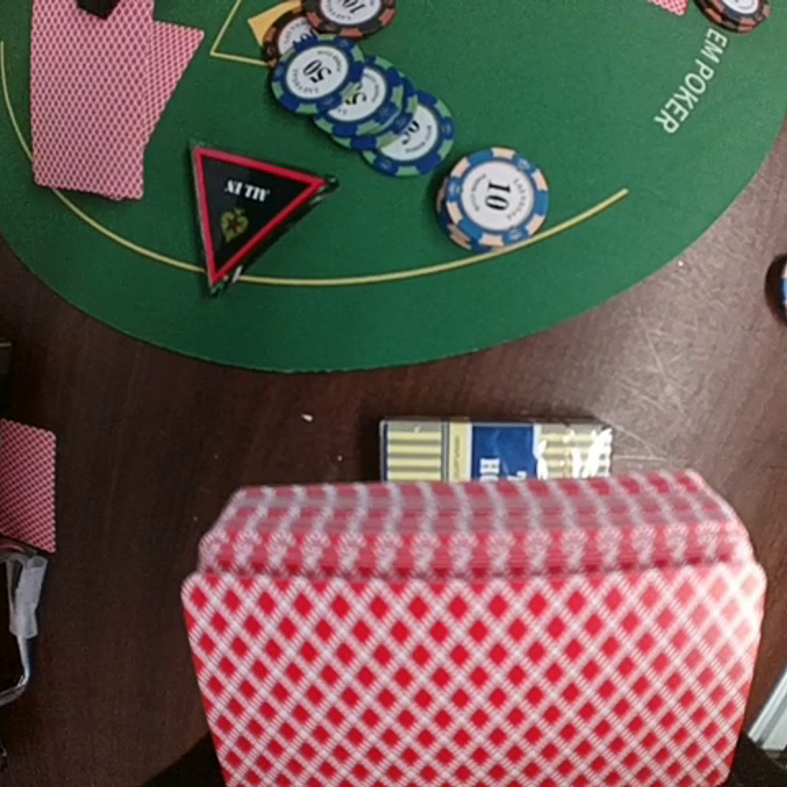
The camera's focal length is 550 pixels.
Input: Which way should the camera turn, right or left, for the triangle to still be visible after whatever is at the centre of the current view has left the frame?
[a] left
[b] right
Output: a
Input: Pushing the triangle leftward: does that bring it nearer the image centre?
[a] yes
[b] no
Output: b
Input: If the screen darkens row by row starting at the top, which of the chips seen at 494,197 or the deck goes dark first?
[a] the chips
[b] the deck
Output: a
